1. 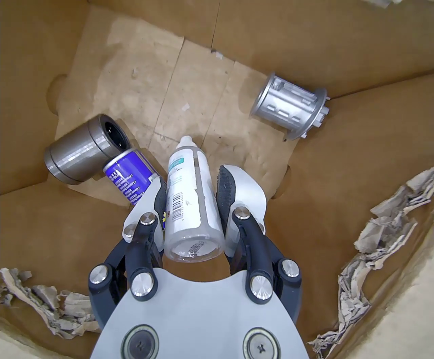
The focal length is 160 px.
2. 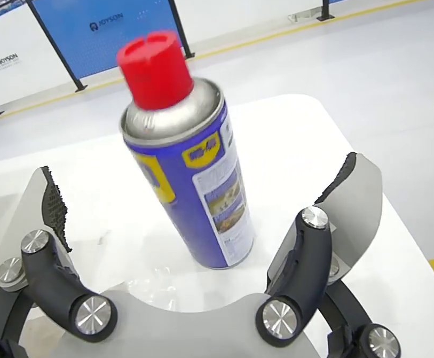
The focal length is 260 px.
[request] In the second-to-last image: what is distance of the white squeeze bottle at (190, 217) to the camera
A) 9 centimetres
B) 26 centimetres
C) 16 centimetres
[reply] A)
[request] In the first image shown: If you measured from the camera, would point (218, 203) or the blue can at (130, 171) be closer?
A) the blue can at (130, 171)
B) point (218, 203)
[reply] B)
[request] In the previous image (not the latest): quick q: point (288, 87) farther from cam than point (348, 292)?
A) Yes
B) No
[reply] A)
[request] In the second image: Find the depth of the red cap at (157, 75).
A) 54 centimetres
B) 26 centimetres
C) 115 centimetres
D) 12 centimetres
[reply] D)
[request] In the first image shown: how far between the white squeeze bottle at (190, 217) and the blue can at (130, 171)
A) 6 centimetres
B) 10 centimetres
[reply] B)
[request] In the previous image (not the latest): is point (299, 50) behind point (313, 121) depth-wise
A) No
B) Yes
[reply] A)
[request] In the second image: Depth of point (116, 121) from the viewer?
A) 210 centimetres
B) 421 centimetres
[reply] A)
